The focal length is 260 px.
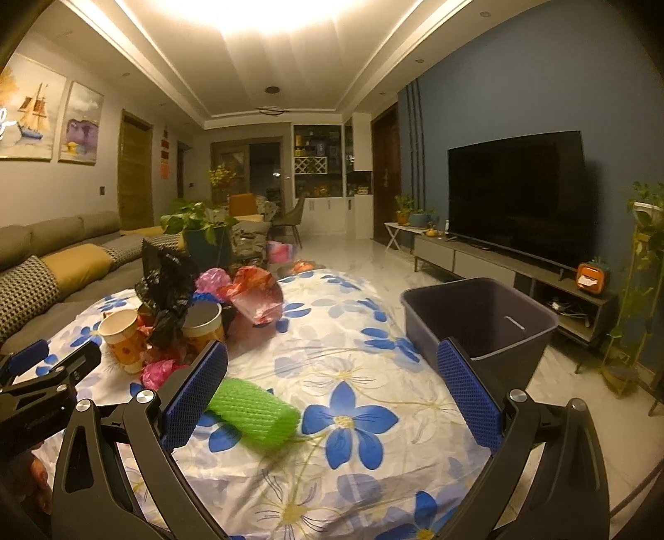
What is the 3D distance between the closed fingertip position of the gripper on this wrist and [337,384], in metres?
0.191

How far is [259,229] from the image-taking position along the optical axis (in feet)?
7.461

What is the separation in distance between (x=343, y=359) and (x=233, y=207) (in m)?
3.257

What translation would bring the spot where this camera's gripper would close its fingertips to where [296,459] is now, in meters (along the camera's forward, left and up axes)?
(0.072, 0.035, -0.145)

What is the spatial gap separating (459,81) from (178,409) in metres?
2.901

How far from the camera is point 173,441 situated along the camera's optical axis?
2.30 inches

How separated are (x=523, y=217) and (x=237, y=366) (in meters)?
1.832

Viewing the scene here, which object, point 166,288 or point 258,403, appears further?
point 166,288

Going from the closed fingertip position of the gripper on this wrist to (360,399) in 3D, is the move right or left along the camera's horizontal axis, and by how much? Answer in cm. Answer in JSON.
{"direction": "right", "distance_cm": 3.4}

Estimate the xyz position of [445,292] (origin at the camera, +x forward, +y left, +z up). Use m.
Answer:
(0.466, -0.222, -0.039)

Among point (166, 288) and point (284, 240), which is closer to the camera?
point (166, 288)

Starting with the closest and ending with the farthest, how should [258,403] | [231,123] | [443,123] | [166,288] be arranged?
[258,403], [166,288], [443,123], [231,123]

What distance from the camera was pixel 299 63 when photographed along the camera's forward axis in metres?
2.548

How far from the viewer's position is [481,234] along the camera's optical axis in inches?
71.87

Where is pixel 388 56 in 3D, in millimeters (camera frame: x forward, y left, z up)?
(2262, -699, 2649)

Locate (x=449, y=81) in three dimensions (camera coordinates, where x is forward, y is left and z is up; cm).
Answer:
(193.0, -124.0, 200.9)

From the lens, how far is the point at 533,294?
111.9cm

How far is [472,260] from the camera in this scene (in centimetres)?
163.3

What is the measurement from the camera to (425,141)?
2655 millimetres

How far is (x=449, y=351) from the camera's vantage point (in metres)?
0.099

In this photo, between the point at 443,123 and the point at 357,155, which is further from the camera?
the point at 357,155

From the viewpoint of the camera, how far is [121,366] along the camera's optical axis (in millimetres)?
281

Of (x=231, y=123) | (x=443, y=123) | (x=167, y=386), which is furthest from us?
(x=231, y=123)

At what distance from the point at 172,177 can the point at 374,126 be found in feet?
12.347

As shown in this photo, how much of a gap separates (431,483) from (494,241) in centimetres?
194.9

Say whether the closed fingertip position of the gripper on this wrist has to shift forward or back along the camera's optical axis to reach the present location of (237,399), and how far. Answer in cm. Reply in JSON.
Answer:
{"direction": "forward", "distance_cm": 11.2}

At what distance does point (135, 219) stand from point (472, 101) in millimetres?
4100
